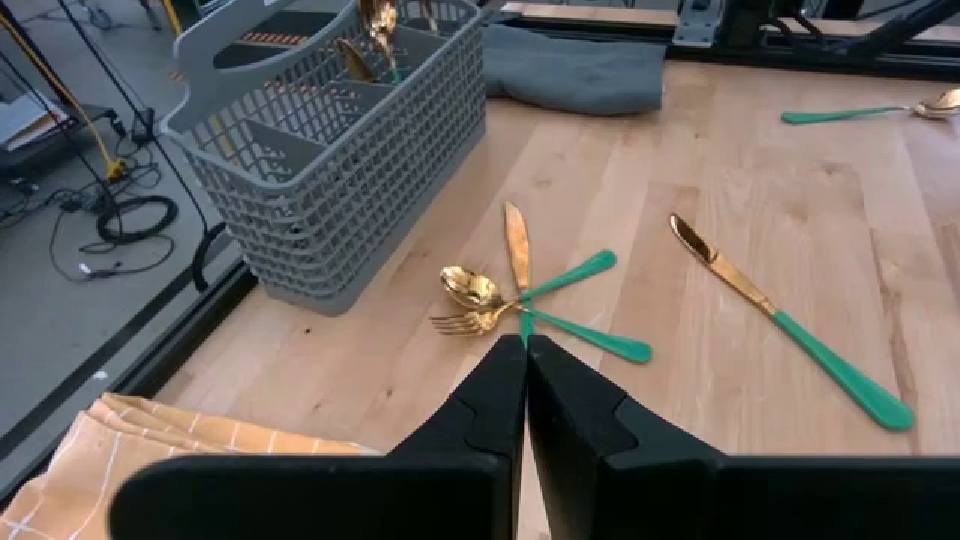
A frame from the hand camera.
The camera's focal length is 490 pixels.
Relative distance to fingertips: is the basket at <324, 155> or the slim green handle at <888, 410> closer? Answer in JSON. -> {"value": "basket"}
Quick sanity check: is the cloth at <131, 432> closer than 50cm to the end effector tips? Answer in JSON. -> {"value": true}
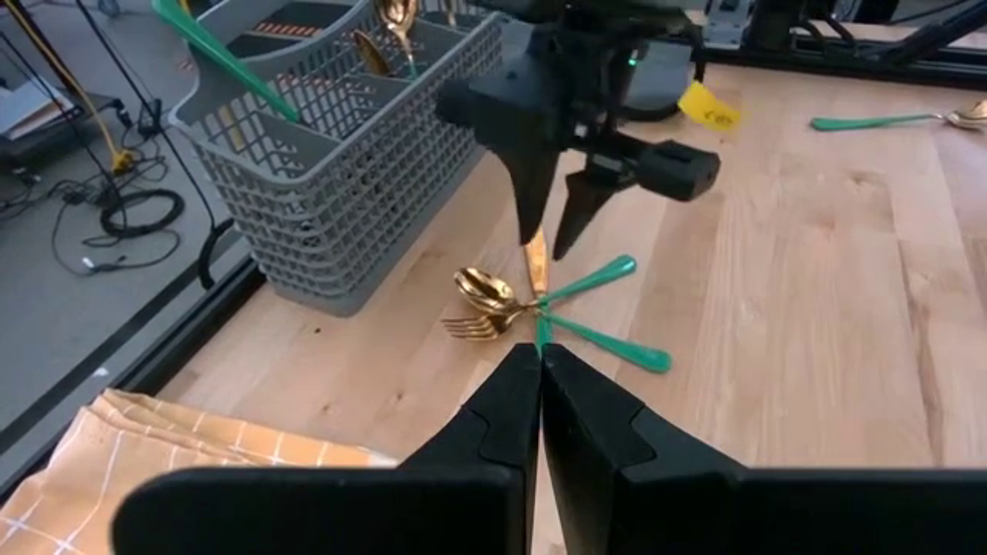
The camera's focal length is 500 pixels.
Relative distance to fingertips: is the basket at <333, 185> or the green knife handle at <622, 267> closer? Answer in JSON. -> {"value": "basket"}
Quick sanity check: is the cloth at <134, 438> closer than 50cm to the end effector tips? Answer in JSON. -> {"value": true}
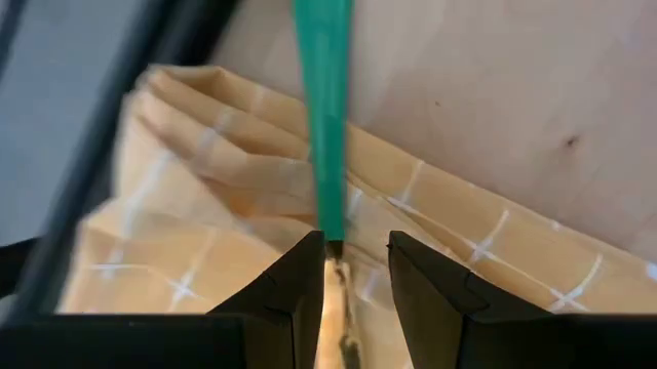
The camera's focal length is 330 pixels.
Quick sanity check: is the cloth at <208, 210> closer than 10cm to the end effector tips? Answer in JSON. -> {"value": true}
